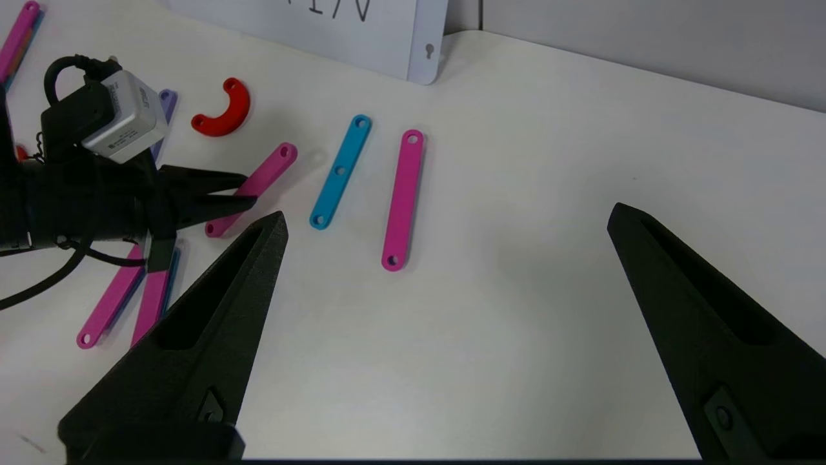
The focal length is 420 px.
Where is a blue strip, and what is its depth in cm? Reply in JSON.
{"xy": [359, 124], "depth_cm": 41.4}
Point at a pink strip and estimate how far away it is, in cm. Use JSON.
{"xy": [408, 168], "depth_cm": 38.3}
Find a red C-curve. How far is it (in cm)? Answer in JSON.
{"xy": [213, 126], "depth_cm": 43.2}
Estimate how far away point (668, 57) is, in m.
0.365
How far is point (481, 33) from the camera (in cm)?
41.8
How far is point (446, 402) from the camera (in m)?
0.341
